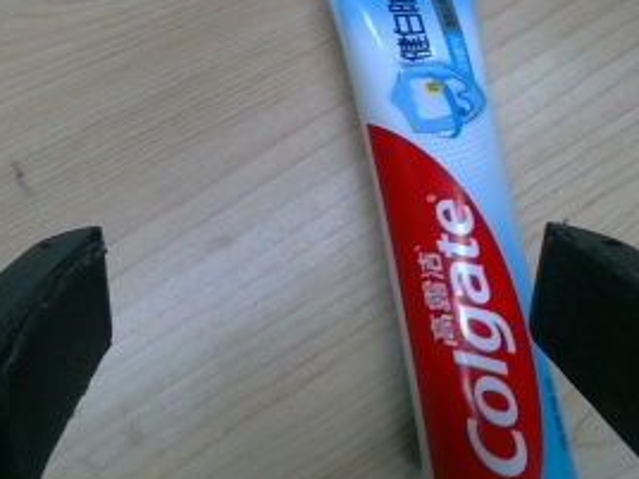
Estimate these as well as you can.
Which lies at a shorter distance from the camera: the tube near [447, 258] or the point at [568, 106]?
The tube near [447, 258].
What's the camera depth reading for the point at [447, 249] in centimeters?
14.8 centimetres.
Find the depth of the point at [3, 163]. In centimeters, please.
18.1 centimetres.
